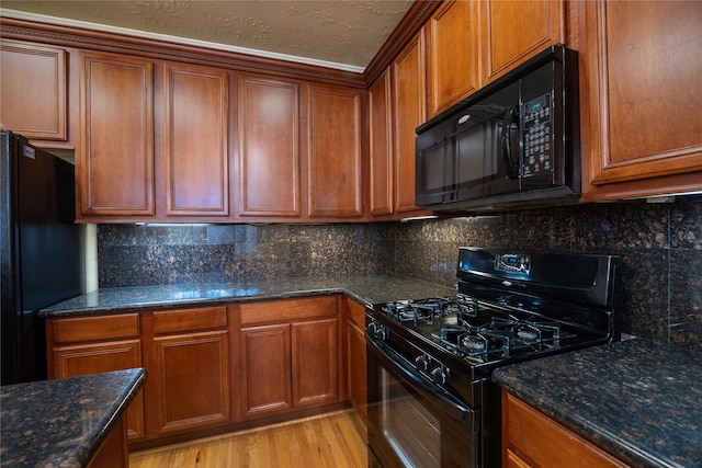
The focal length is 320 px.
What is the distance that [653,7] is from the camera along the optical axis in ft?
2.55

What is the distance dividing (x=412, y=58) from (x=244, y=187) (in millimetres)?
1344

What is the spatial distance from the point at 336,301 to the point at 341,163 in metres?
1.03

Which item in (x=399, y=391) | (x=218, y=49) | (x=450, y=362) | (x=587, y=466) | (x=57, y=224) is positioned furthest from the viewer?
(x=218, y=49)

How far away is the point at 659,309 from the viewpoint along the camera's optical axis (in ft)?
3.38

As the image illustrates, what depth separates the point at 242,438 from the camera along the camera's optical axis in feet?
6.52

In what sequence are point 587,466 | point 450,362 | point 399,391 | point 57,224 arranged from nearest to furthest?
1. point 587,466
2. point 450,362
3. point 399,391
4. point 57,224

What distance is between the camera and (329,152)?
2.43 metres

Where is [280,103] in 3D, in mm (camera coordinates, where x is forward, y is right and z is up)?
(2307, -506, 933)

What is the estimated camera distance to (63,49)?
1879 mm

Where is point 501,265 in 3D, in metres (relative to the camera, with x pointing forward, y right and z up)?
(1.50, 0.70, -0.15)

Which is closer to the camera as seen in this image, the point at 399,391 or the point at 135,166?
the point at 399,391

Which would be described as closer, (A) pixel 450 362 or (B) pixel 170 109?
(A) pixel 450 362

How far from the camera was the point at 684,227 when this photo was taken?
97cm

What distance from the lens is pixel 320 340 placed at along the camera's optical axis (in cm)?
214

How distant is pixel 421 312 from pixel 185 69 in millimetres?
2099

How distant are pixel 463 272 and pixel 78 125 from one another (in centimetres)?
237

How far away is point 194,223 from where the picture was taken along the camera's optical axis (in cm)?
215

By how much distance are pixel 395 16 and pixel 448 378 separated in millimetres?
2011

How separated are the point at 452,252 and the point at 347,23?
5.14ft

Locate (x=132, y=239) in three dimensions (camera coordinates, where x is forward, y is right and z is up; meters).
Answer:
(2.25, -1.52, -0.04)

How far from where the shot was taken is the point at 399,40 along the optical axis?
1.92 m

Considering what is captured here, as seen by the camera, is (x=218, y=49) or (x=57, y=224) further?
(x=218, y=49)
